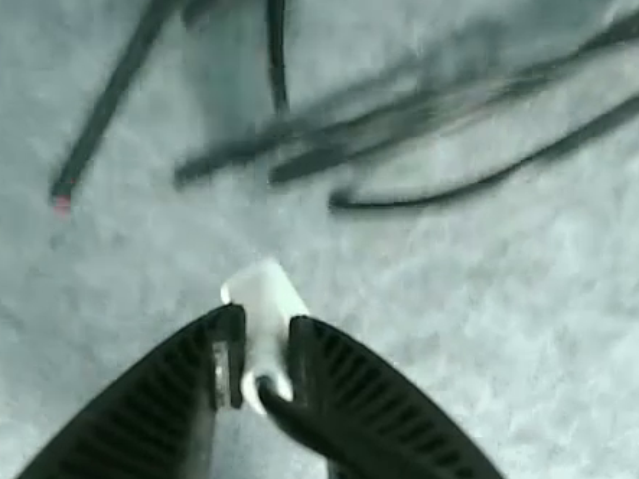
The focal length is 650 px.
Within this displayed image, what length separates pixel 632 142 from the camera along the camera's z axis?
0.170 metres

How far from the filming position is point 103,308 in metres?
0.190

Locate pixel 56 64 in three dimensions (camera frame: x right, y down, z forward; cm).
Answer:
(-6.5, -4.4, 16.1)

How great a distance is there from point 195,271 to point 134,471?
0.099m

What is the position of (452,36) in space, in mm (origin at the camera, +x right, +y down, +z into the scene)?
(33, -50, 158)

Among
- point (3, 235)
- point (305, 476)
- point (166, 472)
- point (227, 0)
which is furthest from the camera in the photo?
point (305, 476)

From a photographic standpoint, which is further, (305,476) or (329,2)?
(305,476)

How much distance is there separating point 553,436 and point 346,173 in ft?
0.363

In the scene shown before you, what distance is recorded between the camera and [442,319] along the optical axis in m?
0.192

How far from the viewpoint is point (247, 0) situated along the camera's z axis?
0.154 metres

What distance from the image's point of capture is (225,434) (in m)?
0.209

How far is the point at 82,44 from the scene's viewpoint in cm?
15.9

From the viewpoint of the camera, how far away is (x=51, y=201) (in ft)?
0.577

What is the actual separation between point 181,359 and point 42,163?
0.086 m

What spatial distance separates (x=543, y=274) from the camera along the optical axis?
7.32 inches

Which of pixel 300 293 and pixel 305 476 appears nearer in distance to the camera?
pixel 300 293
